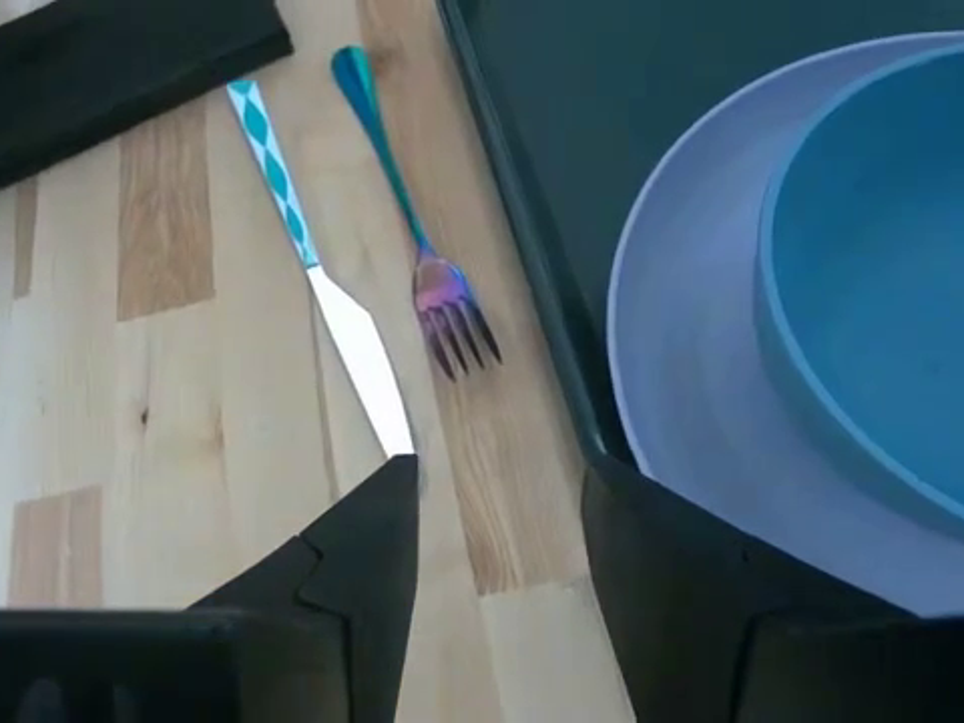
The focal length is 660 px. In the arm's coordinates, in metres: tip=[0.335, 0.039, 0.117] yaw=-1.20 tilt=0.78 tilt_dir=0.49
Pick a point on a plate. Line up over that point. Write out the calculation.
Plate: at (699, 402)
Going straight down, the gripper lands at: (514, 571)
Gap right in the picture ≈ 0.069 m
Gap up in the picture ≈ 0.056 m
Picture right, in the arm's axes = (cos(yaw), sin(yaw)) = (cos(-1.20), sin(-1.20)) = (0.362, -0.932)
Picture up, in the arm's axes = (-sin(yaw), cos(yaw)) = (0.932, 0.362)
Move = gap right × picture right + gap up × picture up = 0.069 × (0.362, -0.932) + 0.056 × (0.932, 0.362) = (0.077, -0.044) m
Goal = tip + move = (0.335, 0.039) + (0.077, -0.044) = (0.412, -0.005) m
Length of the move = √(0.077² + (-0.044)²) = 0.089 m
Lined up before moving (within 0.02 m)? 0.089 ≥ 0.02, so no
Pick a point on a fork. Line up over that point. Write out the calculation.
Fork: at (436, 302)
Going straight down, the gripper lands at: (514, 571)
Gap right in the picture ≈ -0.027 m
Gap up in the picture ≈ 0.109 m
Picture right, in the arm's axes = (cos(yaw), sin(yaw)) = (cos(-1.20), sin(-1.20)) = (0.362, -0.932)
Picture up, in the arm's axes = (-sin(yaw), cos(yaw)) = (0.932, 0.362)
Move = gap right × picture right + gap up × picture up = -0.027 × (0.362, -0.932) + 0.109 × (0.932, 0.362) = (0.092, 0.065) m
Goal = tip + move = (0.335, 0.039) + (0.092, 0.065) = (0.427, 0.104) m
Length of the move = √(0.092² + 0.065²) = 0.113 m
Lined up before moving (within 0.02 m)? 0.113 ≥ 0.02, so no
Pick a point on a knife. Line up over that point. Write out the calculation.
Knife: at (320, 282)
Going straight down, the gripper lands at: (514, 571)
Gap right in the picture ≈ -0.079 m
Gap up in the picture ≈ 0.123 m
Picture right, in the arm's axes = (cos(yaw), sin(yaw)) = (cos(-1.20), sin(-1.20)) = (0.362, -0.932)
Picture up, in the arm's axes = (-sin(yaw), cos(yaw)) = (0.932, 0.362)
Move = gap right × picture right + gap up × picture up = -0.079 × (0.362, -0.932) + 0.123 × (0.932, 0.362) = (0.086, 0.118) m
Goal = tip + move = (0.335, 0.039) + (0.086, 0.118) = (0.421, 0.157) m
Length of the move = √(0.086² + 0.118²) = 0.146 m
Lined up before moving (within 0.02 m)? 0.146 ≥ 0.02, so no
